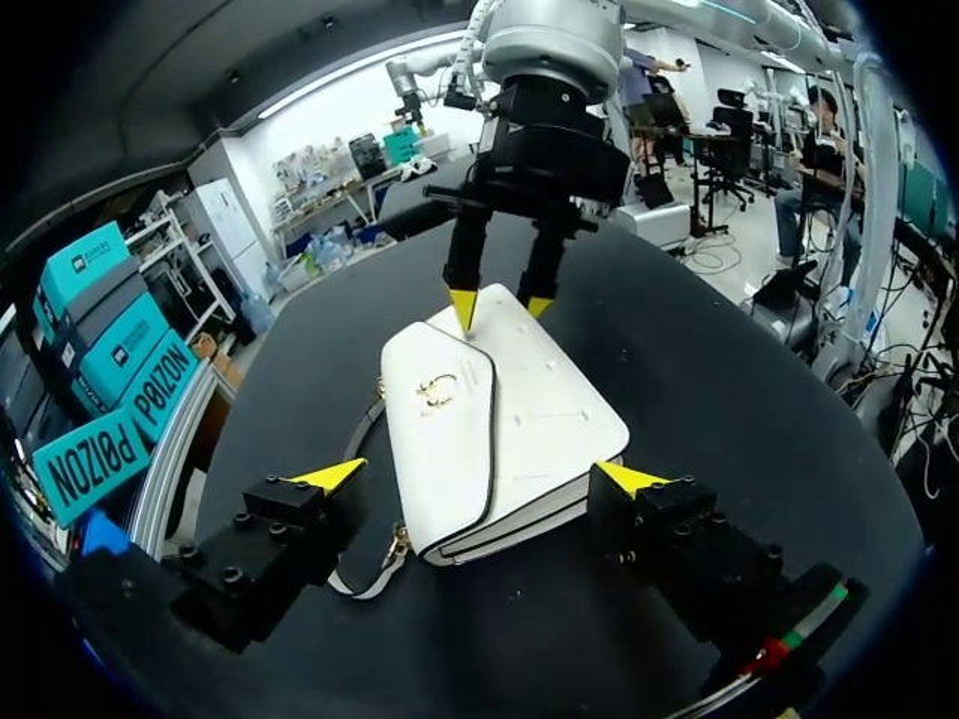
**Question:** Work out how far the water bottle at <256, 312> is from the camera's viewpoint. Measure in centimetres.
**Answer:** 289.7

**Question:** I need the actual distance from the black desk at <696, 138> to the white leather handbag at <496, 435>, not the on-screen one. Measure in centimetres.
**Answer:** 251.2

